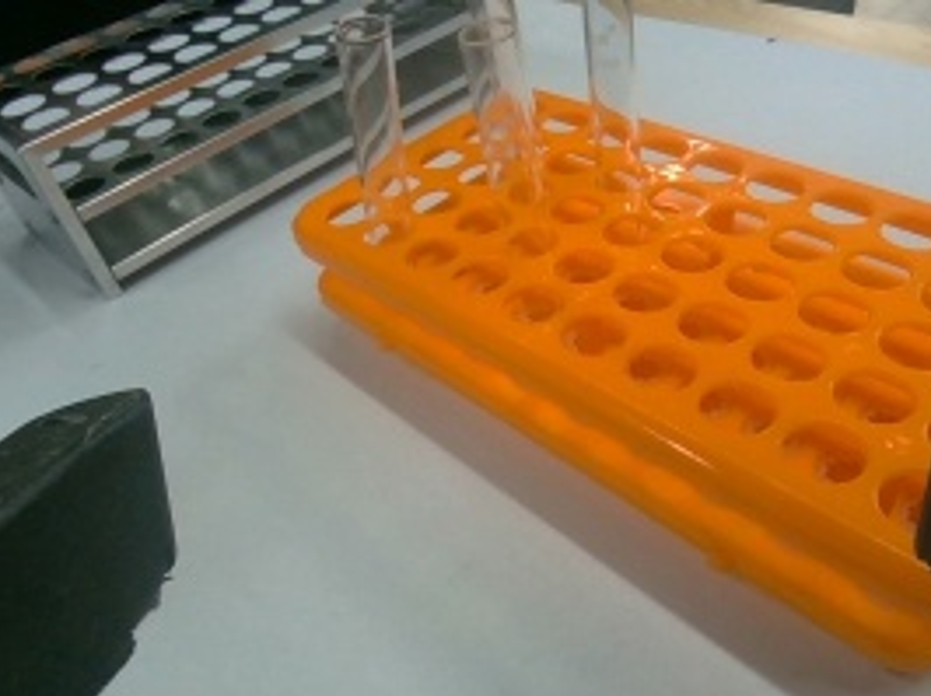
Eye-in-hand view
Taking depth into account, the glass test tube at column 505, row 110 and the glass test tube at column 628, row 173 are 1.8 in apart.
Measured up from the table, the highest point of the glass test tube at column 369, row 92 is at 4.5 in.
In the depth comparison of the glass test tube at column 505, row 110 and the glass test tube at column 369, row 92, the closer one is the glass test tube at column 369, row 92.
